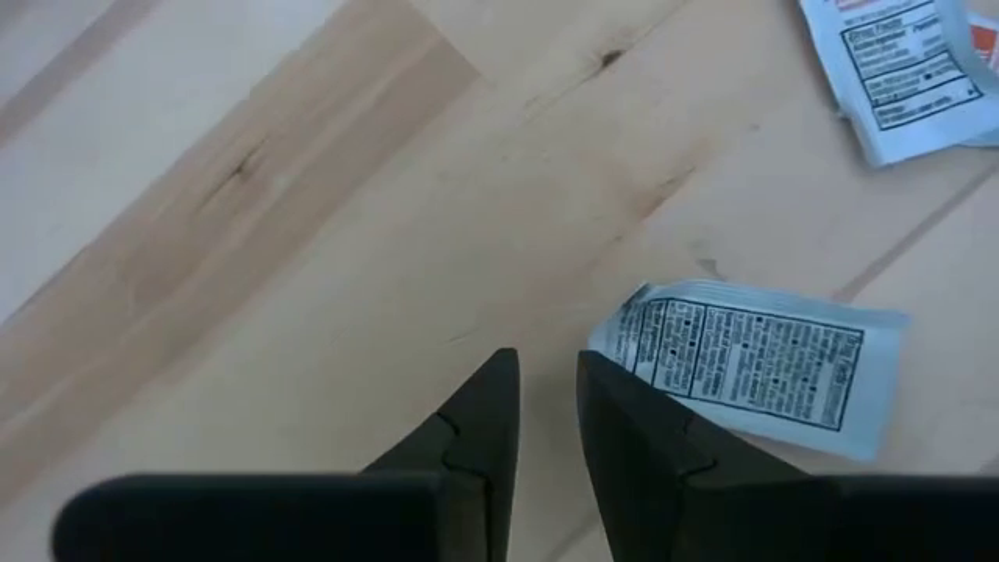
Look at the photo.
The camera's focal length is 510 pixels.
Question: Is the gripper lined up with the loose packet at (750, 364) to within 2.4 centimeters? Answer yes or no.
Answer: No.

